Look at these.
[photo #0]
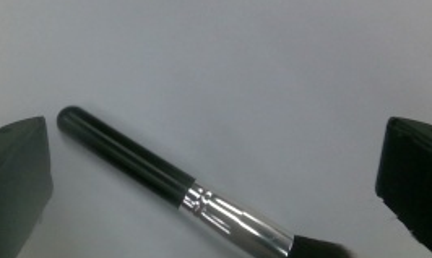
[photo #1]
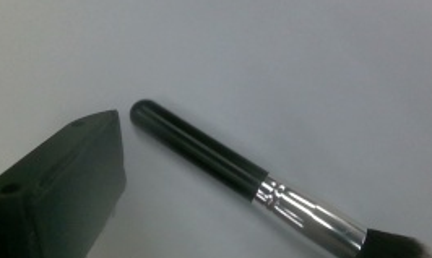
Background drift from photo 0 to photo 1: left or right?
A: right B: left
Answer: A
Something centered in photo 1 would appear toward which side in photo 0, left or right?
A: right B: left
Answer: B
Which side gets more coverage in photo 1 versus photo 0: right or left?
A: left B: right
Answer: A
